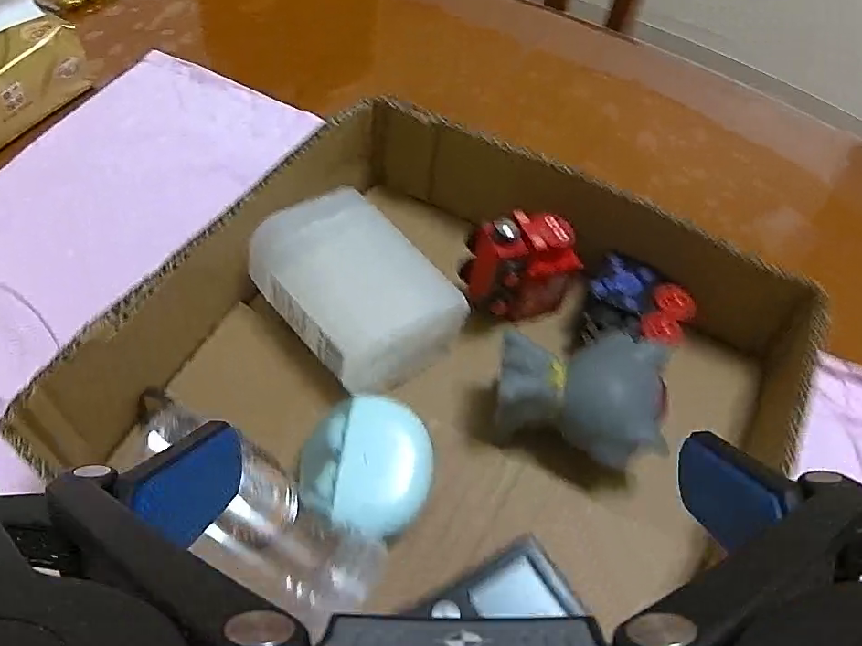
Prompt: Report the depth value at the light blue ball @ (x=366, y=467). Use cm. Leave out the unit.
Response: 24.7

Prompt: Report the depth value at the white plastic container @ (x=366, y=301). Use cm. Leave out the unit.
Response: 27.3

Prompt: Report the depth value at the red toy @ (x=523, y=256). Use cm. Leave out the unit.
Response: 29.9

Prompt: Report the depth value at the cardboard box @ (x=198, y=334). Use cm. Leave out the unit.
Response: 29.1

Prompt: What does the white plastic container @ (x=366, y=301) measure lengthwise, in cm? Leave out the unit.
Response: 9.3

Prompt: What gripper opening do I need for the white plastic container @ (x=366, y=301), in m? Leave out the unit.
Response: 0.063

